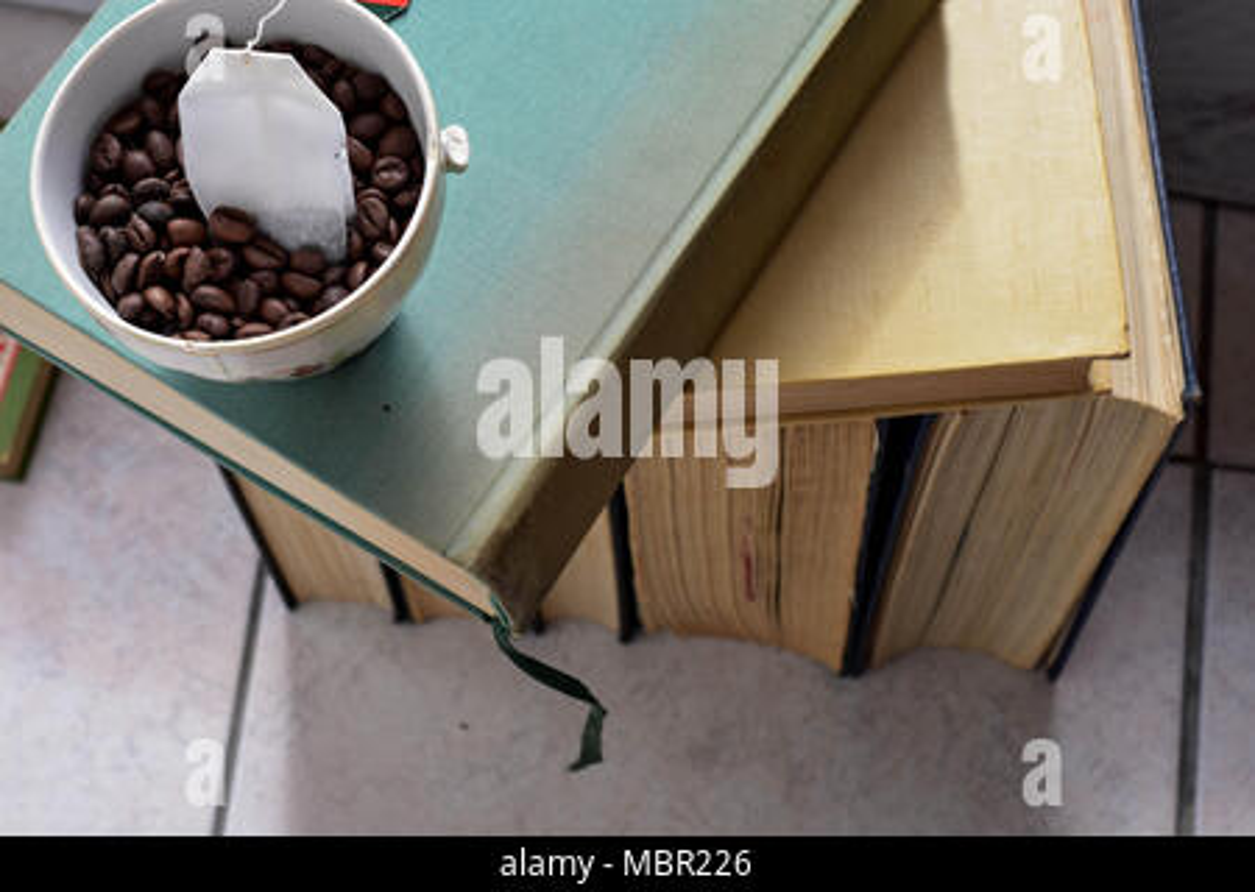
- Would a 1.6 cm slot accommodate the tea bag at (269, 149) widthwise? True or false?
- false
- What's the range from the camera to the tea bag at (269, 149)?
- 52.6 cm
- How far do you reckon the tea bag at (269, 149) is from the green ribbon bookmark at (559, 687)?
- 15.9 cm
